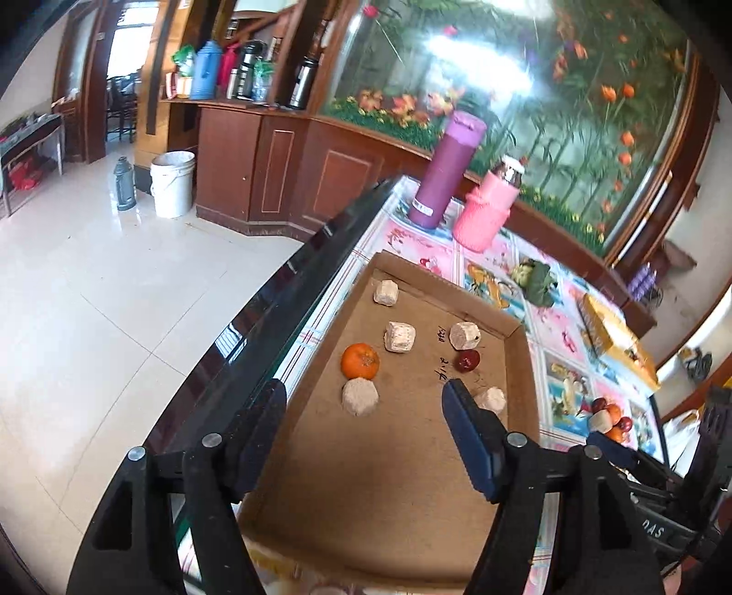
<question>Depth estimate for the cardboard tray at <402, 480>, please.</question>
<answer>7.1 inches.</answer>
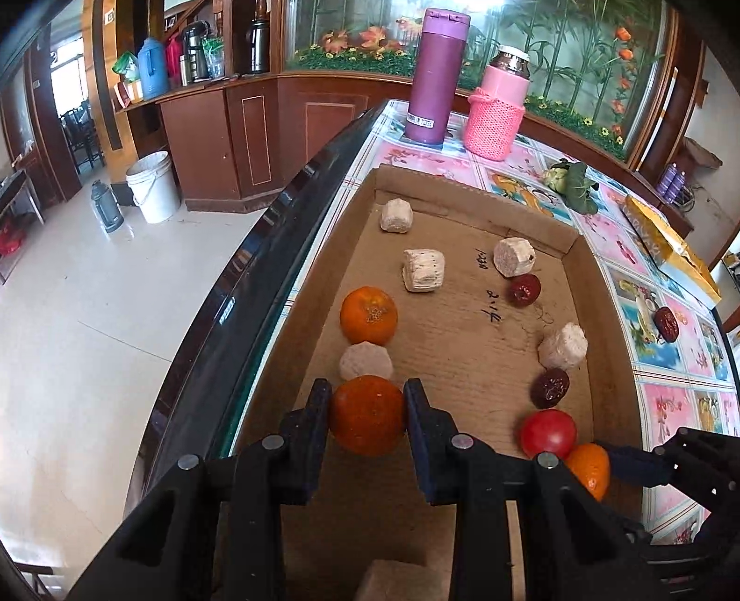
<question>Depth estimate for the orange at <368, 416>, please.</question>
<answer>4.0 inches.</answer>
